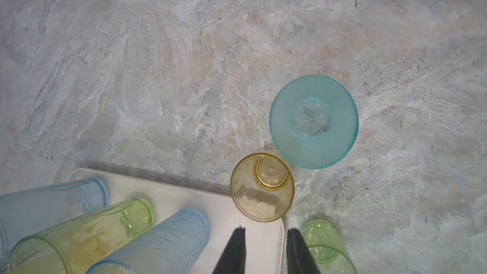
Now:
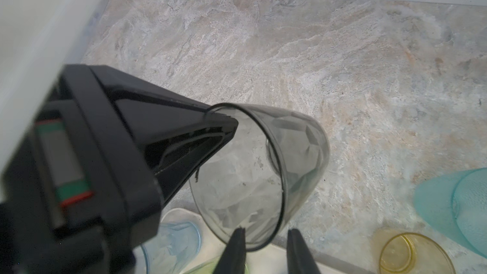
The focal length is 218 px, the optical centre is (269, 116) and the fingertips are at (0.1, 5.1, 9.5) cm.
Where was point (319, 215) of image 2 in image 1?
[208, 150]
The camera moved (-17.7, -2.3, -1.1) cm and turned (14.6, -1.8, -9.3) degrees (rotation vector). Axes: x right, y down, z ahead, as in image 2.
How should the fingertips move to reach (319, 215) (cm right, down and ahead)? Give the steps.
Same point in image 1: (208, 150)
Lens distortion: small
With the camera's turn undone = (208, 150) rotated by (-14.6, 1.8, 9.3) degrees = (202, 199)
Shift in x = 202 − 319 = -117 px
Pixels from centre = 202 − 269 = -67 px
Depth = (focal length × move right − pixels from centre × move ahead) / shift = (218 × (-17.7) − (-67) × (-1.1)) / (-117) = (-3858.6 − 73.7) / (-117) = -3932.3 / (-117) = 33.6 cm
Right of the camera ≈ 7.7 cm
Down from the camera ≈ 14.2 cm
From the fingertips = (right, down, depth) − fingertips = (7.7, 14.2, 33.6) − (0.1, 5.1, 9.5) = (7.6, 9.1, 24.1) cm
Is that point where the fingertips would close? no
